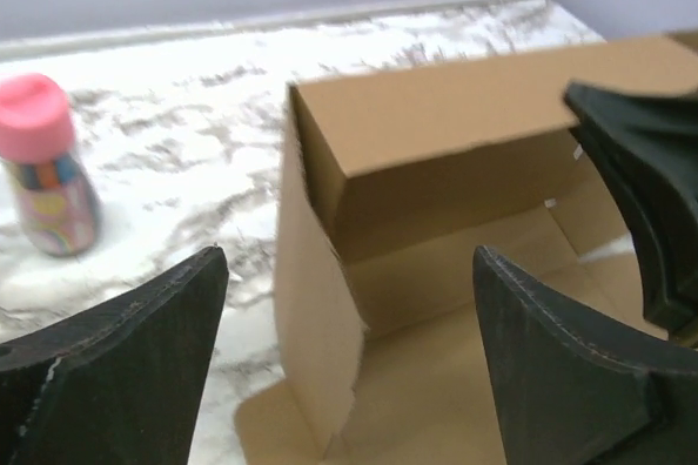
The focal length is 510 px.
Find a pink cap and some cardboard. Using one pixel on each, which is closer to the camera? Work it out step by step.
Pink cap: at (24, 106), depth ≈ 26.9 cm
Cardboard: at (431, 143), depth ≈ 22.1 cm
Comparison: 22.1 < 26.9
Answer: cardboard
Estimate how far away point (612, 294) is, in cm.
42.6
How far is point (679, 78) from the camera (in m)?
0.294
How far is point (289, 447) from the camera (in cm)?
29.7
